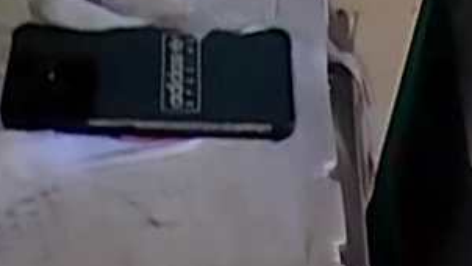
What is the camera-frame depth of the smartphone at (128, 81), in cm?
54.5
